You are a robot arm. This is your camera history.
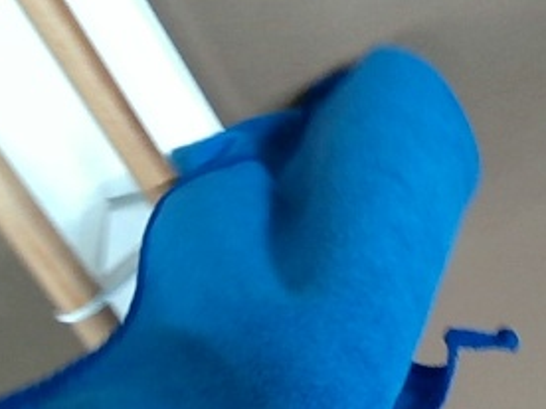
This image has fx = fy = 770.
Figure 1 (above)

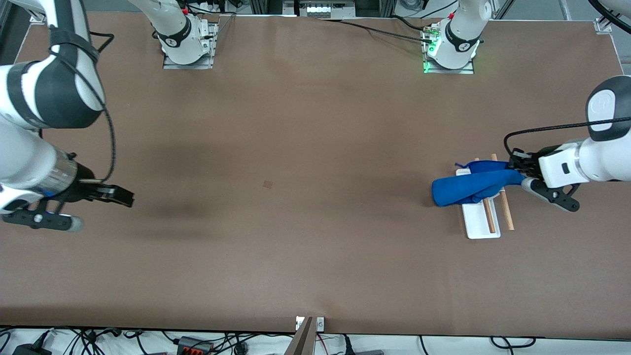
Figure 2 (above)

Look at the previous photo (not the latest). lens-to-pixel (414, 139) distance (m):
0.319
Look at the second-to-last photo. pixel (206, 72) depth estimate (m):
0.385
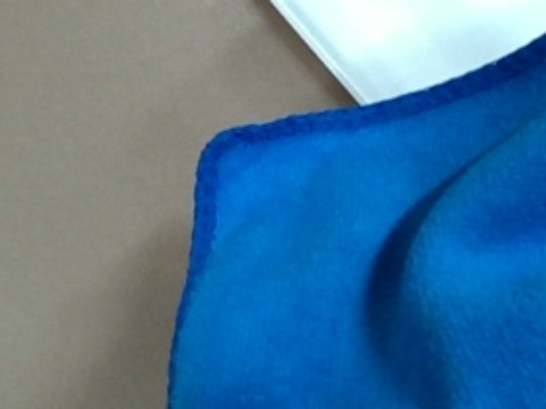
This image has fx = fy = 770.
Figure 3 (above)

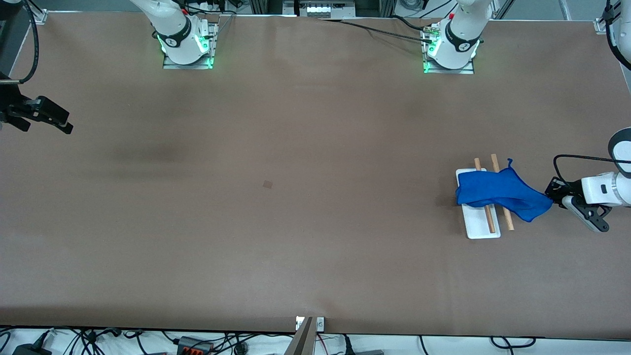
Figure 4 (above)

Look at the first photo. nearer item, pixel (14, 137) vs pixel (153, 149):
pixel (153, 149)
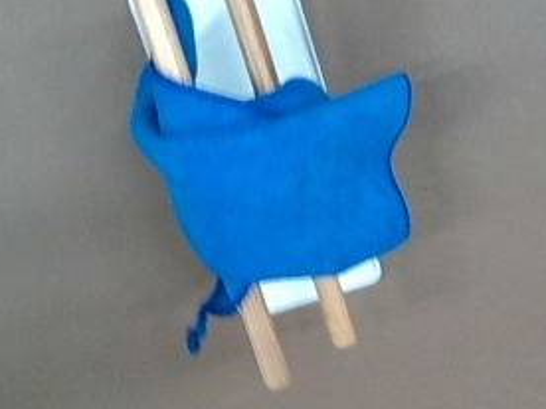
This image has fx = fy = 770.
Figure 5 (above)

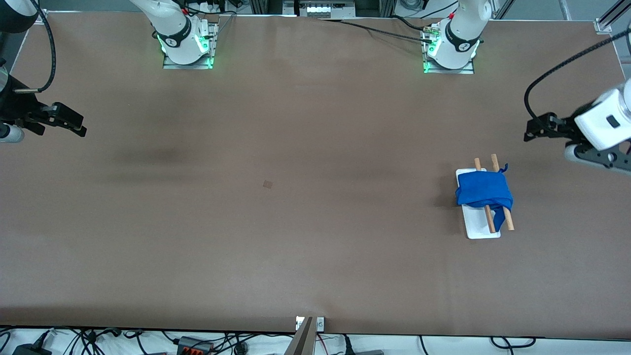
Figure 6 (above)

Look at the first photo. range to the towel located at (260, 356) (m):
0.146
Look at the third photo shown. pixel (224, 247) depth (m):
0.150
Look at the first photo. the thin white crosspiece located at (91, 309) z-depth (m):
0.269
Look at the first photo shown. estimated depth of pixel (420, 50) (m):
0.399
